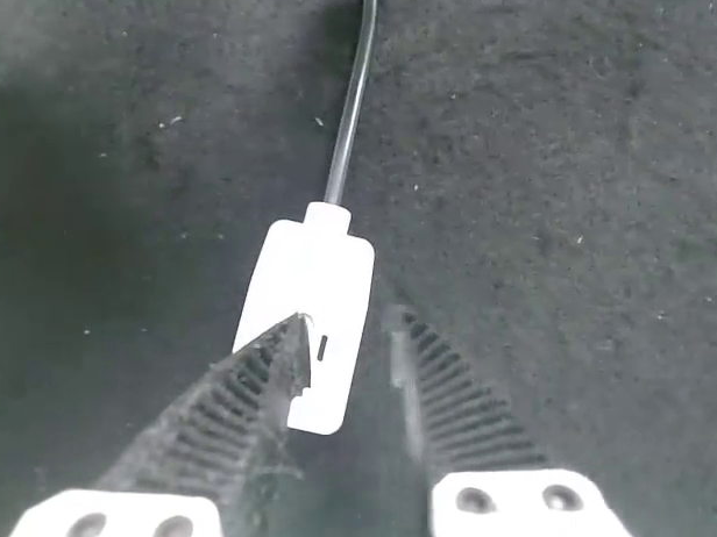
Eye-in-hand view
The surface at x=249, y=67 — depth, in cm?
15.2 cm
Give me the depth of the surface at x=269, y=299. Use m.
0.136 m
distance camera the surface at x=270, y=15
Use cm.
15.4 cm
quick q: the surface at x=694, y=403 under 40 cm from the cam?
yep
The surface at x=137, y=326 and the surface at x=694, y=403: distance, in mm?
167 mm
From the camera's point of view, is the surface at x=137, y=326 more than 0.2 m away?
nope
